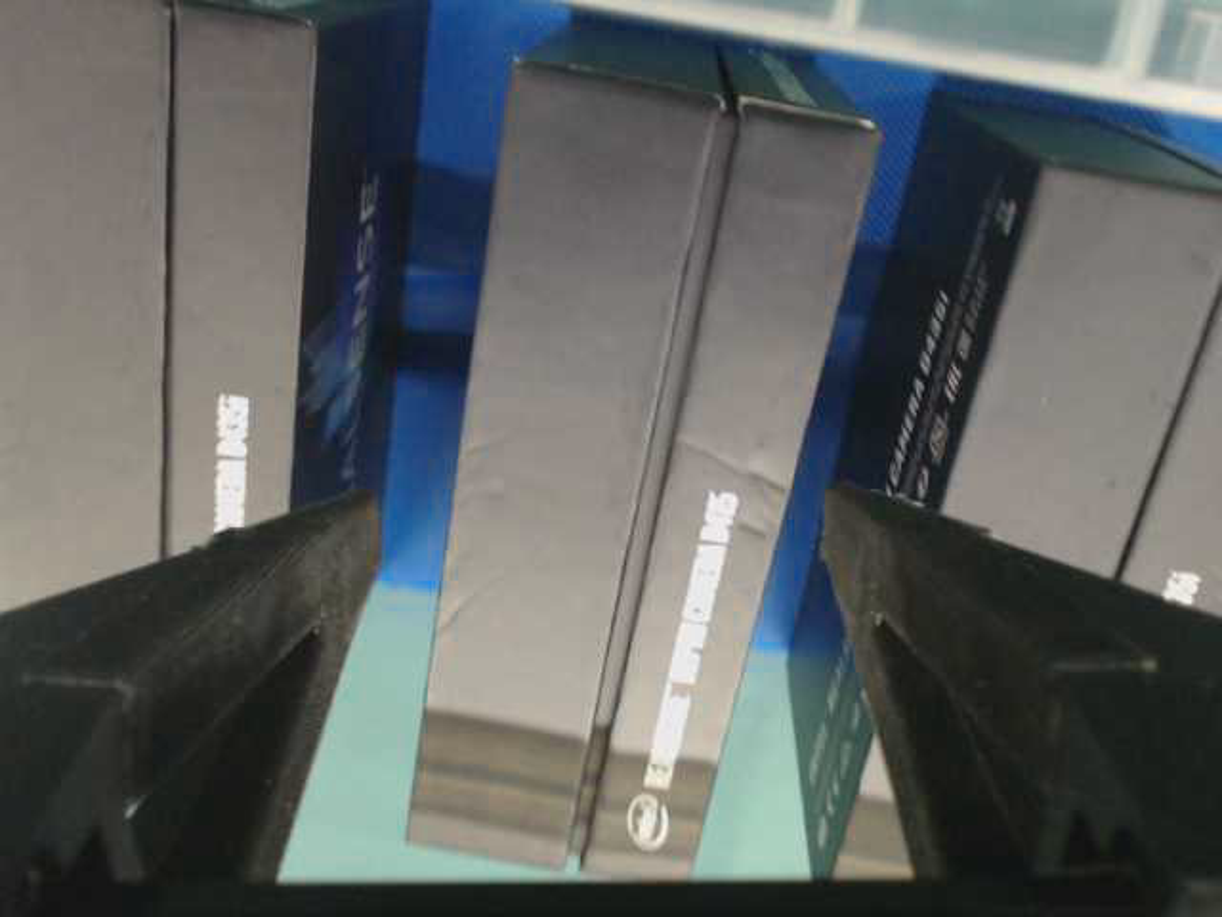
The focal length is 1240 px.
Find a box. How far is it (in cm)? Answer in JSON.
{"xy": [617, 119], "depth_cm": 18.0}
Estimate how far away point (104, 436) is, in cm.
20.6
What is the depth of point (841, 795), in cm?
23.3
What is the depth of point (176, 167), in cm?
18.8
